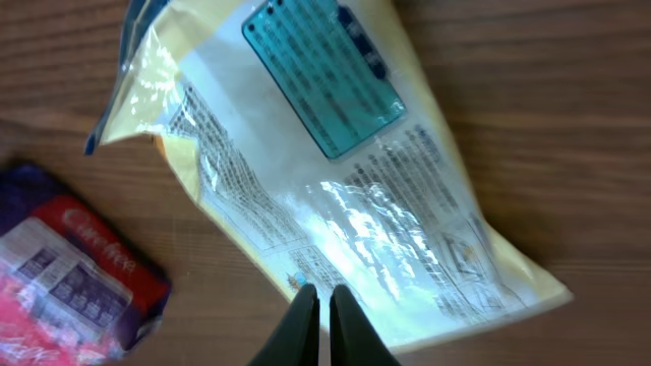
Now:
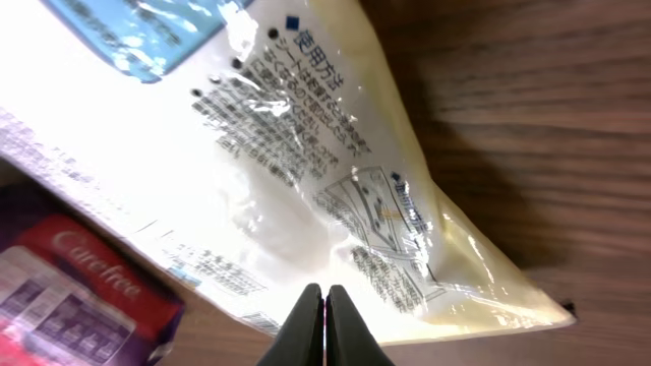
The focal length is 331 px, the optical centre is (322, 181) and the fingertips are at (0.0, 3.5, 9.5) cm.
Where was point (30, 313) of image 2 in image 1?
[44, 277]
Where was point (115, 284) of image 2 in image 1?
[115, 258]
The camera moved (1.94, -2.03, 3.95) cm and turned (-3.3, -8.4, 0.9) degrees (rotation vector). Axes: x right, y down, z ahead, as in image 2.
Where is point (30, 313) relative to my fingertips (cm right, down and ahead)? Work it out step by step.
Same point in image 1: (44, 277)
Lens distortion: small
Corrected for the turn = (44, 277) rotated by (3.3, 8.4, -0.9) degrees = (122, 252)
Parallax in x = 122 − 30 = 92 px
Pixels from centre = 122 − 322 = -200 px
Depth = (focal length × move right − pixels from centre × move ahead) / parallax = (331 × 1.94 − (-200) × 3.95) / 92 = (642.14 − (-790)) / 92 = 1432.14 / 92 = 15.6 cm
Right of the camera ≈ -14.0 cm
Down from the camera ≈ 6.2 cm
Offset = (right, down, depth) − fingertips = (-14.0, 6.2, 15.6) − (0.0, 3.5, 9.5) = (-14.0, 2.7, 6.1) cm
Between the fingers? no
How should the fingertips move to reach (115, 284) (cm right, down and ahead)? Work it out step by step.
Same point in image 1: (115, 258)
Lens distortion: small
Corrected for the turn = (115, 258) rotated by (3.3, 8.4, -0.9) degrees = (180, 236)
Parallax in x = 180 − 115 = 65 px
Pixels from centre = 180 − 322 = -142 px
Depth = (focal length × move right − pixels from centre × move ahead) / parallax = (331 × 1.94 − (-142) × 3.95) / 65 = (642.14 − (-560.9)) / 65 = 1203.04 / 65 = 18.5 cm
Right of the camera = (x − centre x) × depth / focal length = (115 − 322) × 18.5 / 331 = -11.6 cm
Down from the camera = (y − centre y) × depth / focal length = (284 − 181) × 18.5 / 331 = 5.8 cm
Offset = (right, down, depth) − fingertips = (-11.6, 5.8, 18.5) − (0.0, 3.5, 9.5) = (-11.6, 2.3, 9.0) cm
Between the fingers? no
